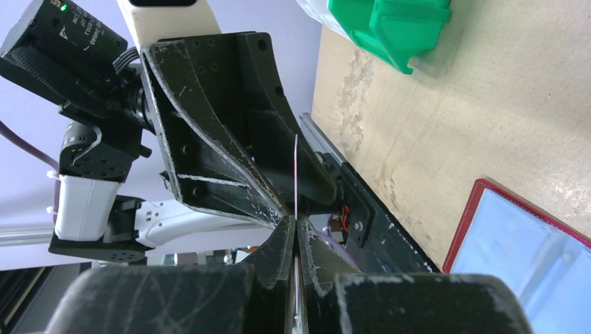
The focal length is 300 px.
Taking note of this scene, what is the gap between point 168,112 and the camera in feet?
0.57

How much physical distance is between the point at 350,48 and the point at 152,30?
36.9 cm

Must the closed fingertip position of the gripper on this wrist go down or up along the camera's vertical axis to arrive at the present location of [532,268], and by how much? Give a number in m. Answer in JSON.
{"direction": "down", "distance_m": 0.042}

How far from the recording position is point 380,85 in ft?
1.32

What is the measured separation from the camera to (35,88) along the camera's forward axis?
21.6 centimetres

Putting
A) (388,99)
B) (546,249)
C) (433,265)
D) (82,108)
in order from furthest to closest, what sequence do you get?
(388,99)
(433,265)
(82,108)
(546,249)

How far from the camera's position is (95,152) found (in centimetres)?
25.9

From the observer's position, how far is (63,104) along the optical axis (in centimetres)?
23.0

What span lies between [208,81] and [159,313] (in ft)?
0.59

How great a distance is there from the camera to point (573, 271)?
184 millimetres

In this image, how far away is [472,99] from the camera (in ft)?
0.85

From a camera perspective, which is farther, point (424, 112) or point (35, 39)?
point (424, 112)

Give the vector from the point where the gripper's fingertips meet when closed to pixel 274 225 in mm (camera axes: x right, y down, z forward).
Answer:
(-13, 4, 21)

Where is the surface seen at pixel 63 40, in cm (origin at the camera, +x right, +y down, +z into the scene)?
(-15.3, -8.4, 19.1)

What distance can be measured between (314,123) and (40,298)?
7.581ft

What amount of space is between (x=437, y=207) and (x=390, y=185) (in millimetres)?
86

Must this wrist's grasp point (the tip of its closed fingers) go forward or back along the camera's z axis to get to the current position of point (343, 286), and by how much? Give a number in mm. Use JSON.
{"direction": "back", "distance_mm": 117}

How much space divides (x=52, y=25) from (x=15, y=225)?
2.496 feet

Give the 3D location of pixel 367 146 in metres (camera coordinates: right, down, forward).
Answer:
(0.097, -0.036, 0.440)

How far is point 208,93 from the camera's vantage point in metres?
0.19

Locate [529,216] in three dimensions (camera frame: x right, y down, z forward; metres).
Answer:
(0.160, 0.031, 0.209)

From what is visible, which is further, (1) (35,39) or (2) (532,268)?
(2) (532,268)

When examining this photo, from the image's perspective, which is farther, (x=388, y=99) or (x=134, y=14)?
(x=388, y=99)

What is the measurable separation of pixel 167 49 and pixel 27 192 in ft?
2.46

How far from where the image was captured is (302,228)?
11.8 centimetres

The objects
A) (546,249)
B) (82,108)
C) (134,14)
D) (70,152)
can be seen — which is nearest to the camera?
(134,14)

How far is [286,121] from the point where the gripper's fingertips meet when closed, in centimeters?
7.6
